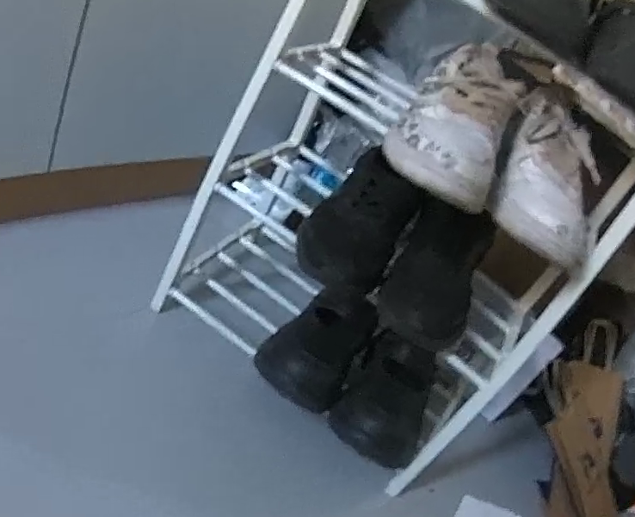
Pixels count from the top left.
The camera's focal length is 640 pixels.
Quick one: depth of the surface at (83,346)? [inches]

around 29.5 inches

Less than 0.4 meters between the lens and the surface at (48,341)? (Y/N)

N

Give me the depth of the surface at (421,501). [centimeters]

around 81.2 centimeters

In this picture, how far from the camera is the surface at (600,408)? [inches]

around 37.6 inches

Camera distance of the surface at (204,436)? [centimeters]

around 73.2 centimeters

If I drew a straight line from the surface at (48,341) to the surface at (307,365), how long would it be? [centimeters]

around 32.1 centimeters

